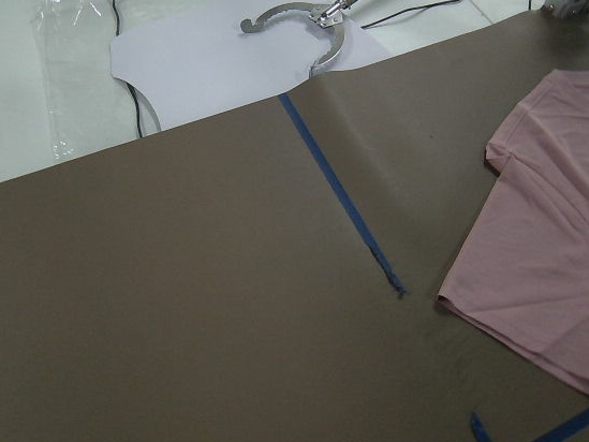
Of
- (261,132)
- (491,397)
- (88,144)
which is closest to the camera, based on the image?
(491,397)

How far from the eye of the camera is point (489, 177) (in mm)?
508

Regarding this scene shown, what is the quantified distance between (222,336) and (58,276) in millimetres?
154

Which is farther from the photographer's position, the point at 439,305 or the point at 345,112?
the point at 345,112

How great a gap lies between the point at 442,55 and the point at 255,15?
30.5cm

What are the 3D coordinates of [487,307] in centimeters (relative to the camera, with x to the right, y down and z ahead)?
(16.8, 7.5, 43.9)

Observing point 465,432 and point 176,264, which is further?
point 176,264

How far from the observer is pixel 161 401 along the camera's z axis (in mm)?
386

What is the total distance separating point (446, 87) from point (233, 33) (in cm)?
33.3

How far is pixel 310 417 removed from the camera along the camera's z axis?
0.39 m

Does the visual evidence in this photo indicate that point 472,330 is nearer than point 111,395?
No

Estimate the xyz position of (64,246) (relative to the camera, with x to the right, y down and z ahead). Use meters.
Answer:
(-0.206, 0.023, 0.443)

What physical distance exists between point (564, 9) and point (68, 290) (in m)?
0.64

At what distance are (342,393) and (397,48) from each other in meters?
0.54

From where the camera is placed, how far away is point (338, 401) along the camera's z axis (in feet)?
1.30

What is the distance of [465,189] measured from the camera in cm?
49.9

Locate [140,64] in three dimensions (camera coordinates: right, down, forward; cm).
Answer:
(-21.4, -21.6, 68.6)

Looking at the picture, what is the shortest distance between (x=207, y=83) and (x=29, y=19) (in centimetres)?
29.2

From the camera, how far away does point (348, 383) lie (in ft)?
1.32

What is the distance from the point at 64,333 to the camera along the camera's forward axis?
1.335ft

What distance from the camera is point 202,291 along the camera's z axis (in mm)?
431

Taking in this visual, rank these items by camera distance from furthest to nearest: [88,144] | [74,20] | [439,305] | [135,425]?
[74,20] > [88,144] > [439,305] > [135,425]

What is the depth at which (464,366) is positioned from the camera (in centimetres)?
41.4
